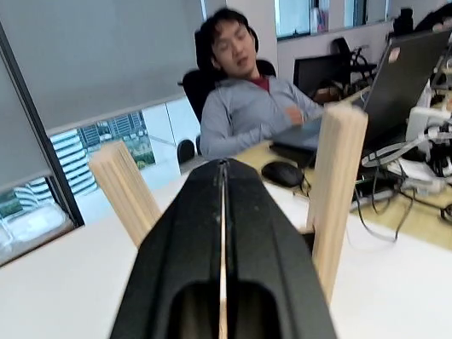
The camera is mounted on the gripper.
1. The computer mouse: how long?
3.6in
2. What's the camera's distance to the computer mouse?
23.2in
